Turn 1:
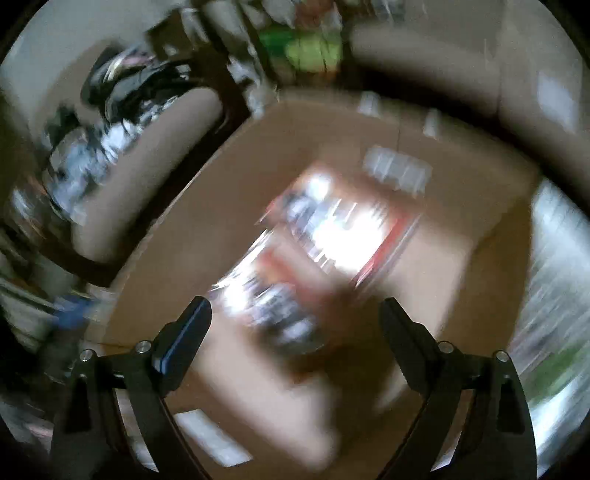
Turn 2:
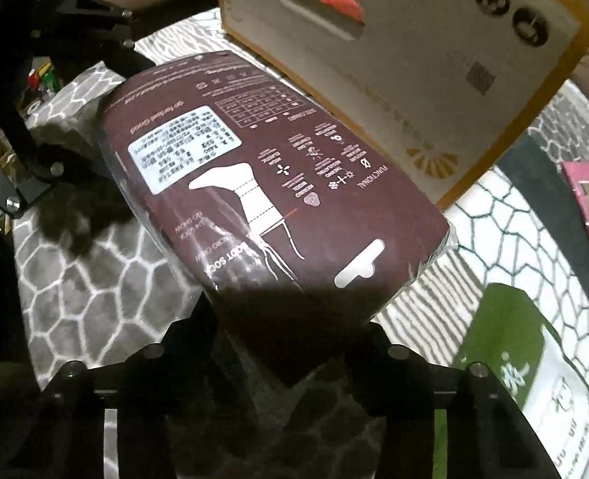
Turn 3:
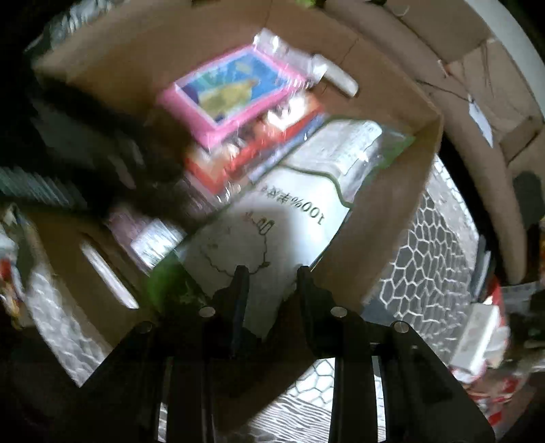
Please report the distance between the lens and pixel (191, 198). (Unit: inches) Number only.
8.1

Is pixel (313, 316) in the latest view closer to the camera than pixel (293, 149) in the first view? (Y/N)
Y.

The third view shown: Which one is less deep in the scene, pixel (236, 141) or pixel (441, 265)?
pixel (236, 141)

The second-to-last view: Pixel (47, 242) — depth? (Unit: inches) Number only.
5.2

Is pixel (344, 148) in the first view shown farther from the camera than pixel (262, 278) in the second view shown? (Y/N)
Y.

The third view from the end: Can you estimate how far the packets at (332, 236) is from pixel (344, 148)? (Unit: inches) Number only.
4.0

